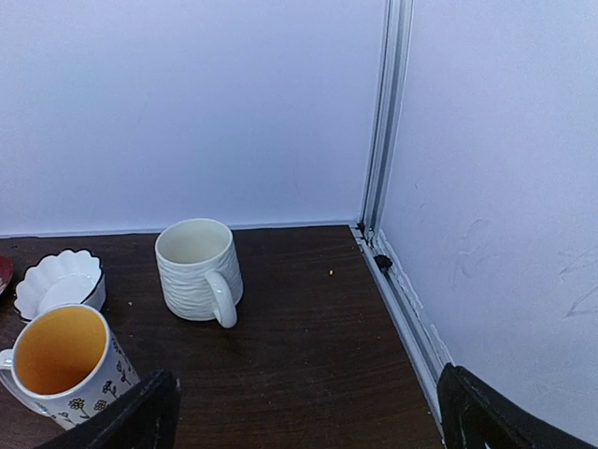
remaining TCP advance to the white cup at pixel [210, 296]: 20.8 cm
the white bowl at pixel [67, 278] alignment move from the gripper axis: 33.6 cm to the left, then 12.9 cm down
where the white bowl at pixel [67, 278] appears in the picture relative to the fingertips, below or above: above
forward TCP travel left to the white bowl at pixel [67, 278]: 23.2 cm
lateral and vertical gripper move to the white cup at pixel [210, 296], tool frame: 10.4 cm to the left, then 12.1 cm down
